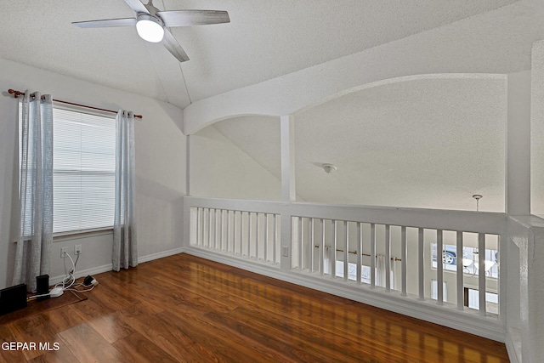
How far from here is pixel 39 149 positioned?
8.98ft

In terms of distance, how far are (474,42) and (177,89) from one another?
132 inches

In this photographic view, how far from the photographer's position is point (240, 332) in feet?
6.69

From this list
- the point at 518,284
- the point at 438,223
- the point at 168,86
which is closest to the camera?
the point at 518,284

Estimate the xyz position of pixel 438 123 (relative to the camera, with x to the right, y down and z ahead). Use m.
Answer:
(1.92, -0.67, 3.19)

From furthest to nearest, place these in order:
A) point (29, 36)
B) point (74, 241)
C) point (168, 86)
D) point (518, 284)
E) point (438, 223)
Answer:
point (168, 86)
point (74, 241)
point (29, 36)
point (438, 223)
point (518, 284)

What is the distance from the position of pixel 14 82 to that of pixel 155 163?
5.41 ft

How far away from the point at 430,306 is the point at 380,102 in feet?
6.99

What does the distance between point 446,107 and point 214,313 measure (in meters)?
3.08

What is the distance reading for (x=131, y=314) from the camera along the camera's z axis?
2.30m

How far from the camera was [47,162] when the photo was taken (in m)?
2.81

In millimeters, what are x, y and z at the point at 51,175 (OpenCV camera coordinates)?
(-2257, -61, 2830)

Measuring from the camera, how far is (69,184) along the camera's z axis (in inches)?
121

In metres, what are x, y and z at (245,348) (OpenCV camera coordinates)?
(-0.18, 1.12, 1.85)

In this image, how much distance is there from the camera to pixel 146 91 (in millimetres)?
3730

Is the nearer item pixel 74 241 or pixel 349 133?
pixel 74 241

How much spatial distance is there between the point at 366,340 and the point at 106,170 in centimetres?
333

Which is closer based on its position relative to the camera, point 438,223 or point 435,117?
point 438,223

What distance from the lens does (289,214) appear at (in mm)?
3086

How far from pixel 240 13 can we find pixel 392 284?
6.50 metres

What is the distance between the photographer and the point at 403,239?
2445mm

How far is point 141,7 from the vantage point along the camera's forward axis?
6.37 feet

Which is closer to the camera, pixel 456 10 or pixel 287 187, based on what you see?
pixel 456 10
